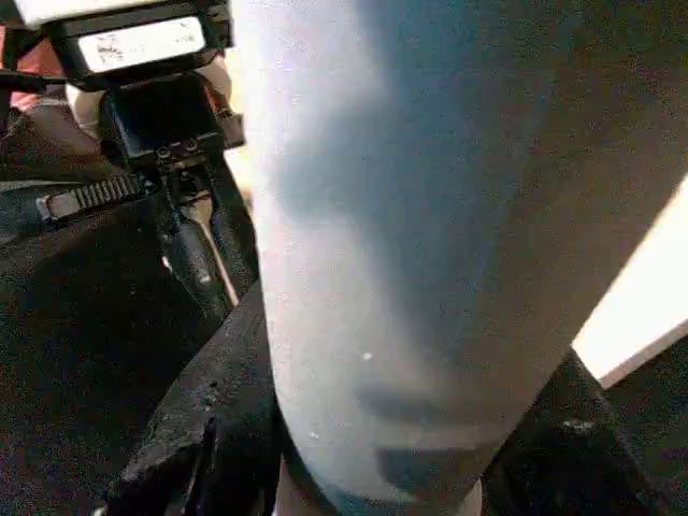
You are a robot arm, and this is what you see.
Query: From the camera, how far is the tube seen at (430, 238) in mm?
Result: About 44 millimeters from the camera.
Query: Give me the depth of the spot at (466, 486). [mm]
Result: The spot at (466, 486) sits about 75 millimeters away.
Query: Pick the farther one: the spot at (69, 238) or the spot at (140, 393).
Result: The spot at (69, 238) lies farther out.
